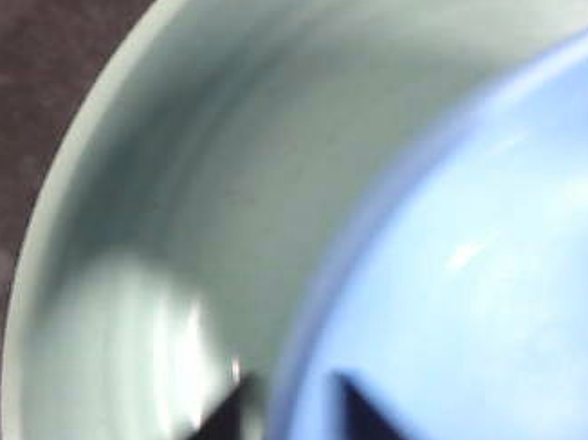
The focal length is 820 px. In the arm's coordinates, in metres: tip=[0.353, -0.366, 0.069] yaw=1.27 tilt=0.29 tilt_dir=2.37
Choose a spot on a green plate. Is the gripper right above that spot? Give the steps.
Green plate: at (175, 235)
Where the gripper would land: (277, 336)
Gap right in the picture ≈ -0.019 m
Gap up in the picture ≈ 0.018 m
Picture right, in the arm's axes = (cos(yaw), sin(yaw)) = (cos(1.27), sin(1.27)) = (0.296, 0.955)
Picture up, in the arm's axes = (-sin(yaw), cos(yaw)) = (-0.955, 0.296)
Move = gap right * picture right + gap up * picture up = -0.019 * (0.296, 0.955) + 0.018 * (-0.955, 0.296) = (-0.023, -0.013) m
Goal = tip + move = (0.353, -0.366) + (-0.023, -0.013) = (0.330, -0.379) m
Distance to move = sqrt((-0.023)^2 + (-0.013)^2) = 0.026 m
Lined up (within 0.02 m)? 0.026 >= 0.02, so no
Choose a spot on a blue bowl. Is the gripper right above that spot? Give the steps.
Blue bowl: at (574, 325)
Where the gripper would land: (277, 336)
Gap right in the picture ≈ 0.066 m
Gap up in the picture ≈ -0.005 m
Picture right, in the arm's axes = (cos(yaw), sin(yaw)) = (cos(1.27), sin(1.27)) = (0.296, 0.955)
Picture up, in the arm's axes = (-sin(yaw), cos(yaw)) = (-0.955, 0.296)
Move = gap right * picture right + gap up * picture up = 0.066 * (0.296, 0.955) + (-0.005) * (-0.955, 0.296) = (0.024, 0.062) m
Goal = tip + move = (0.353, -0.366) + (0.024, 0.062) = (0.377, -0.304) m
Distance to move = sqrt(0.024^2 + 0.062^2) = 0.066 m
Lined up (within 0.02 m)? 0.066 >= 0.02, so no
